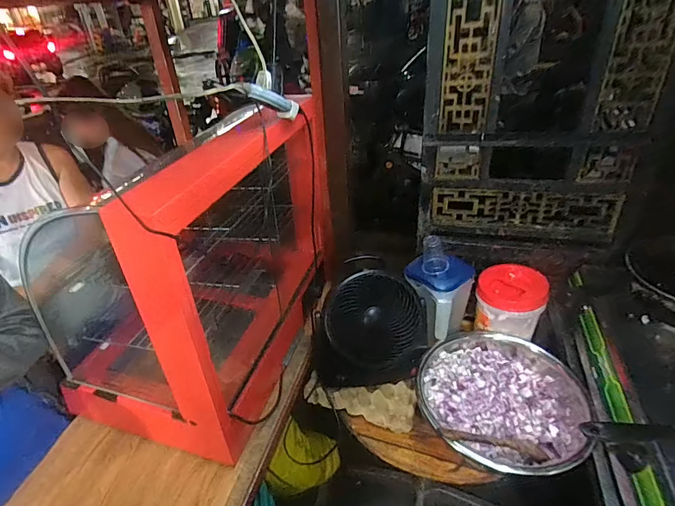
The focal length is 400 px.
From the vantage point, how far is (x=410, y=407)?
3.455 ft

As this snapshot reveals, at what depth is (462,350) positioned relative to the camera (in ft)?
3.68

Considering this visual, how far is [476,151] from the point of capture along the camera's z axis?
3.920 feet

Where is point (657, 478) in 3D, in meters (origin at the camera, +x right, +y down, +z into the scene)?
(0.531, 0.378, 0.721)

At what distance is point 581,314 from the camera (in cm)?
107.9

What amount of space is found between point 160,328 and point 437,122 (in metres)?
0.94

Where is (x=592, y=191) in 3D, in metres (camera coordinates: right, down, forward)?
(0.705, -0.173, 1.187)

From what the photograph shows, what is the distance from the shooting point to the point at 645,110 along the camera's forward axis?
110.5cm

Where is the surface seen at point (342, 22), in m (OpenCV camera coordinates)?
(0.008, -0.524, 0.914)

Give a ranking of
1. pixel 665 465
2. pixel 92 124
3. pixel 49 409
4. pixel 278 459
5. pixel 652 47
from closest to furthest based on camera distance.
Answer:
pixel 665 465 < pixel 49 409 < pixel 652 47 < pixel 278 459 < pixel 92 124

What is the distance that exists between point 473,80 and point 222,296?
36.52 inches

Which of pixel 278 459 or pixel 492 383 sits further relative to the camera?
pixel 278 459

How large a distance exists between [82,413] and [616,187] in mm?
1528

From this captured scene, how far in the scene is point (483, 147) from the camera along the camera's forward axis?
1.19 m

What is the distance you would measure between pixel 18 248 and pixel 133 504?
2.490ft

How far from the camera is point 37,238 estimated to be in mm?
1036

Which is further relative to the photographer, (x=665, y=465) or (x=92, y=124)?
(x=92, y=124)

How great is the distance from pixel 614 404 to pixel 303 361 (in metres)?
0.70

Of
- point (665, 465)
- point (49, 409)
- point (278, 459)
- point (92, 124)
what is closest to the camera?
point (665, 465)

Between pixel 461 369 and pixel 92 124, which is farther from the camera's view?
pixel 92 124

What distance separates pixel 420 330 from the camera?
1069 millimetres

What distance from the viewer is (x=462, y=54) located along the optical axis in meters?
1.09

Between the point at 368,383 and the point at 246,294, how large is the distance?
43.4 cm
